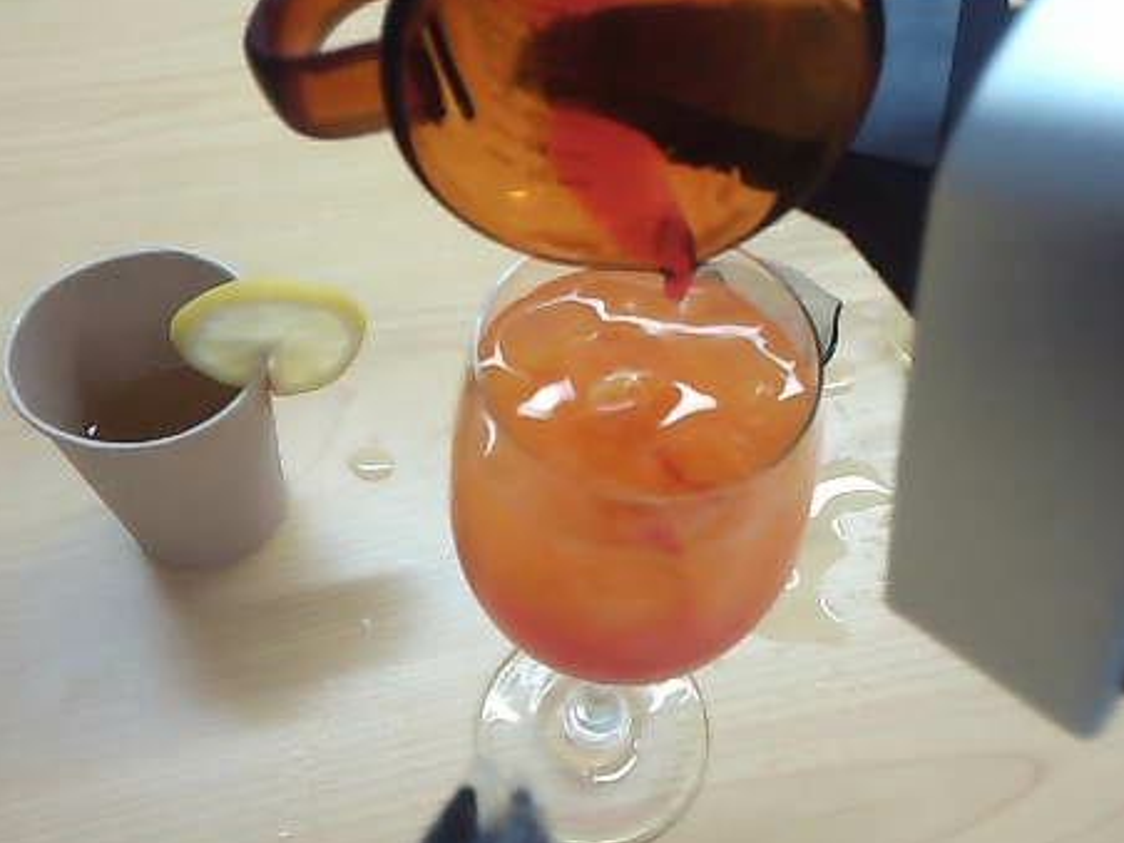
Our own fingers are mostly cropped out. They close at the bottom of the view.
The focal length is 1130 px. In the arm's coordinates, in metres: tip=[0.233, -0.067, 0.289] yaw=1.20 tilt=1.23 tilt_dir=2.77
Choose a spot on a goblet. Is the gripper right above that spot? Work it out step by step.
Goblet: pixel (627, 456)
Going straight down, the gripper lands: below the picture
Error right in the picture: about 0.014 m
Error up in the picture: about 0.089 m
Picture right, in the arm's axes = (cos(yaw), sin(yaw)) = (cos(1.20), sin(1.20)) = (0.362, 0.932)
Picture up, in the arm's axes = (-sin(yaw), cos(yaw)) = (-0.932, 0.362)
Move = error right * picture right + error up * picture up = 0.014 * (0.362, 0.932) + 0.089 * (-0.932, 0.362) = (-0.078, 0.045) m
Target = tip + move = (0.233, -0.067) + (-0.078, 0.045) = (0.155, -0.022) m
Distance to move = sqrt((-0.078)^2 + 0.045^2) = 0.090 m
Lined up (within 0.02 m)? 0.090 >= 0.02, so no
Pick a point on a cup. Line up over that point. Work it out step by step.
Cup: pixel (627, 18)
Going straight down, the gripper lands: below the picture
Error right in the picture: about 0.011 m
Error up in the picture: about 0.096 m
Picture right, in the arm's axes = (cos(yaw), sin(yaw)) = (cos(1.20), sin(1.20)) = (0.362, 0.932)
Picture up, in the arm's axes = (-sin(yaw), cos(yaw)) = (-0.932, 0.362)
Move = error right * picture right + error up * picture up = 0.011 * (0.362, 0.932) + 0.096 * (-0.932, 0.362) = (-0.085, 0.045) m
Target = tip + move = (0.233, -0.067) + (-0.085, 0.045) = (0.148, -0.022) m
Distance to move = sqrt((-0.085)^2 + 0.045^2) = 0.096 m
Lined up before the move (within 0.02 m)? 0.096 >= 0.02, so no
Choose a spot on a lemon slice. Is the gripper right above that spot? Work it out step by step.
Lemon slice: pixel (272, 324)
Going straight down, the gripper lands: below the picture
Error right in the picture: about -0.086 m
Error up in the picture: about 0.191 m
Picture right, in the arm's axes = (cos(yaw), sin(yaw)) = (cos(1.20), sin(1.20)) = (0.362, 0.932)
Picture up, in the arm's axes = (-sin(yaw), cos(yaw)) = (-0.932, 0.362)
Move = error right * picture right + error up * picture up = -0.086 * (0.362, 0.932) + 0.191 * (-0.932, 0.362) = (-0.209, -0.011) m
Target = tip + move = (0.233, -0.067) + (-0.209, -0.011) = (0.024, -0.078) m
Distance to move = sqrt((-0.209)^2 + (-0.011)^2) = 0.209 m
Lined up (within 0.02 m)? 0.209 >= 0.02, so no
